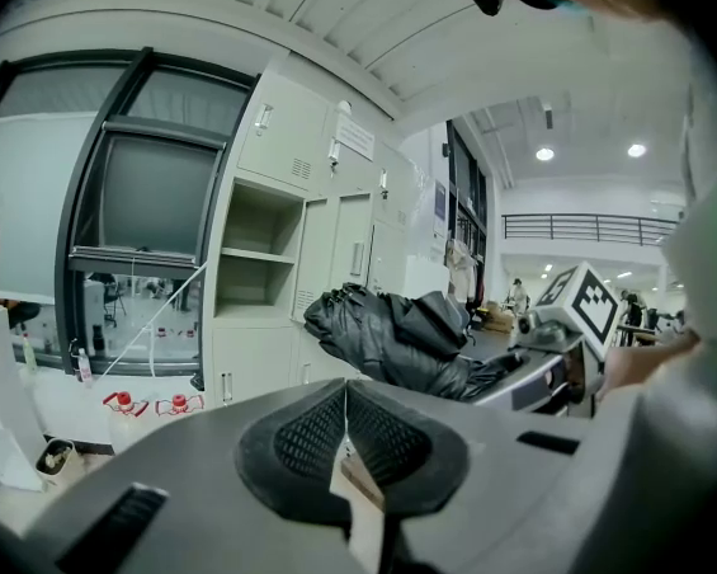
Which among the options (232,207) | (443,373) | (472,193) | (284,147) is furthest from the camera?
(472,193)

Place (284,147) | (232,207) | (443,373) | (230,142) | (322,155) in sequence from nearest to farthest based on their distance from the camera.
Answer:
(443,373), (284,147), (322,155), (232,207), (230,142)

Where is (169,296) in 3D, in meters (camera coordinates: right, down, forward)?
(-1.229, 0.066, 0.922)

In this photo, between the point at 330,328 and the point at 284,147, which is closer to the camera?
the point at 330,328

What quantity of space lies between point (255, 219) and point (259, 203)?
169mm

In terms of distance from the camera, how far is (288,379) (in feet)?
2.101

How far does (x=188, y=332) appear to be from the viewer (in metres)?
1.080

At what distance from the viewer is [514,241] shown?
4437mm

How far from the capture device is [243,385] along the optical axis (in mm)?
528

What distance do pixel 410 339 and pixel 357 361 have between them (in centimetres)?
5.5

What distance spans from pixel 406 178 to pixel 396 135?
1.136 m

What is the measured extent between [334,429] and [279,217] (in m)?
0.927

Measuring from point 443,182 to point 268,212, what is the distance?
254.8 cm

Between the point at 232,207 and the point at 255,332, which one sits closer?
the point at 255,332

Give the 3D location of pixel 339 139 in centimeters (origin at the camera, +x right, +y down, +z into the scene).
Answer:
(-7.0, -61.4, 67.3)

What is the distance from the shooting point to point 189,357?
1026 millimetres

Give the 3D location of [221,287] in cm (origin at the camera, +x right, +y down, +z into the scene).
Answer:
(-64.3, 0.4, 77.6)

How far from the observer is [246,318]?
1.770 feet

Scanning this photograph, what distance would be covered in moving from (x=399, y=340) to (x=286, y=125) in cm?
76.6

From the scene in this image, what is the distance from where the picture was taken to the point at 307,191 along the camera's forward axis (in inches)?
24.26

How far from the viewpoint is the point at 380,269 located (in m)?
0.908

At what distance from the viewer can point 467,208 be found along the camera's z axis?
3.672 m

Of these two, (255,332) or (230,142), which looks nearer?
(255,332)
